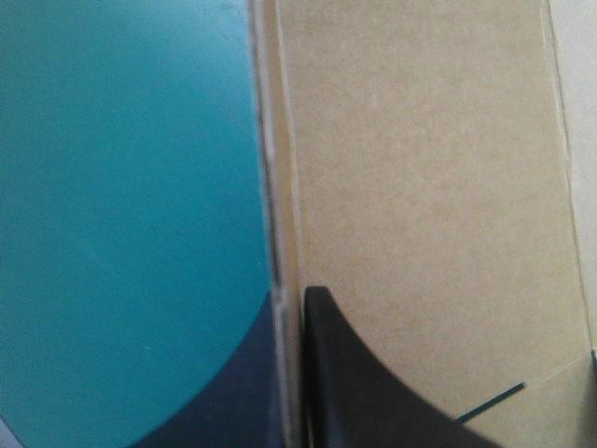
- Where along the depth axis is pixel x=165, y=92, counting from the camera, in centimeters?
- 29.8 centimeters.
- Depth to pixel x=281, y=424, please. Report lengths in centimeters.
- 6.3 centimeters.
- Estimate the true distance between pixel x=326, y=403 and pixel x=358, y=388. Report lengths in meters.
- 0.006 meters.
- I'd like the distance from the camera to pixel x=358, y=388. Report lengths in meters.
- 0.073 meters.
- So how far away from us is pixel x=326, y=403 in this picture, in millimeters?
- 71 millimeters.
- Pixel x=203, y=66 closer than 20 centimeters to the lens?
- No.
